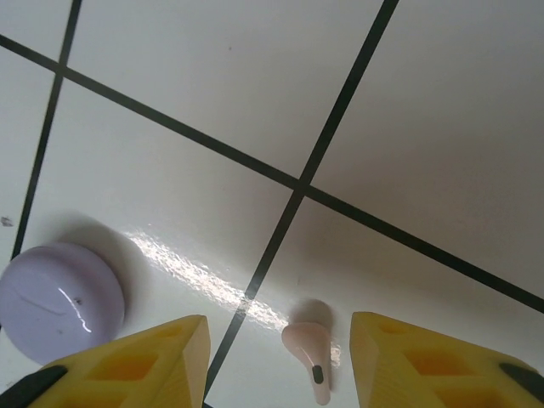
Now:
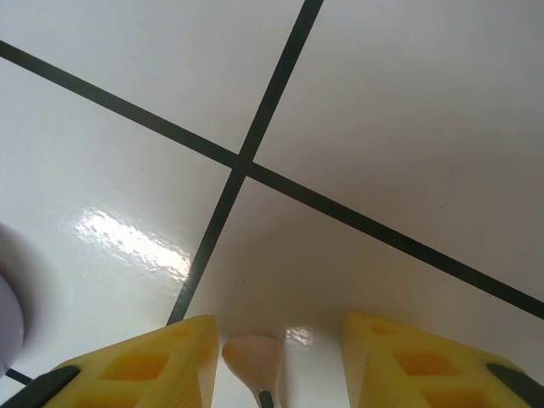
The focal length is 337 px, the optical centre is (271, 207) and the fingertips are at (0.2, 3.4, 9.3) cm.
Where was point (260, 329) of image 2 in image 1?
[312, 318]
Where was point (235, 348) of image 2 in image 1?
[292, 332]
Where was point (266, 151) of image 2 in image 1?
[321, 176]
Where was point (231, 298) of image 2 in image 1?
[289, 293]
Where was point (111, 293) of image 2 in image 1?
[193, 285]
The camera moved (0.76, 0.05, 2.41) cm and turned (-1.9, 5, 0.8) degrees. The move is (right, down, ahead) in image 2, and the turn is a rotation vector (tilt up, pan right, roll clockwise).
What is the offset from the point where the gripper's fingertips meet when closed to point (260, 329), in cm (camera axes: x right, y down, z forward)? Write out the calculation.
Match in image 1: (312, 318)
Lens distortion: small
Without the rotation = (312, 318) rotated by (1.9, -5, -0.8) degrees = (284, 305)
Shift in x = 284 - 260 = 24 px
Pixels from centre = 284 - 271 = 13 px
Depth = (focal length * move right - pixels from centre * move ahead) / shift = (337 * 0.76 - 13 * 2.41) / 24 = (256.12 - 31.33) / 24 = 224.79 / 24 = 9.4 cm
Right of the camera = (x - centre x) * depth / focal length = (260 - 271) * 9.4 / 337 = -0.3 cm
Down from the camera = (y - centre y) * depth / focal length = (329 - 207) * 9.4 / 337 = 3.4 cm
Offset = (right, down, depth) - fingertips = (-0.3, 3.4, 9.4) - (0.2, 3.4, 9.3) = (-0.5, 0.0, 0.1) cm
Between the fingers? yes
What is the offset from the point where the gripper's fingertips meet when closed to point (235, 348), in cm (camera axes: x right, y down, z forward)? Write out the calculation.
Match in image 1: (292, 332)
Lens distortion: small
Without the rotation = (292, 332) rotated by (1.9, -5, -0.8) degrees = (264, 319)
Shift in x = 264 - 235 = 29 px
Pixels from centre = 264 - 271 = -7 px
Depth = (focal length * move right - pixels from centre * move ahead) / shift = (337 * 0.76 - (-7) * 2.41) / 29 = (256.12 - (-16.87)) / 29 = 272.99 / 29 = 9.4 cm
Right of the camera = (x - centre x) * depth / focal length = (235 - 271) * 9.4 / 337 = -1.0 cm
Down from the camera = (y - centre y) * depth / focal length = (348 - 207) * 9.4 / 337 = 3.9 cm
Offset = (right, down, depth) - fingertips = (-1.0, 3.9, 9.4) - (0.2, 3.4, 9.3) = (-1.2, 0.5, 0.1) cm
Between the fingers? yes
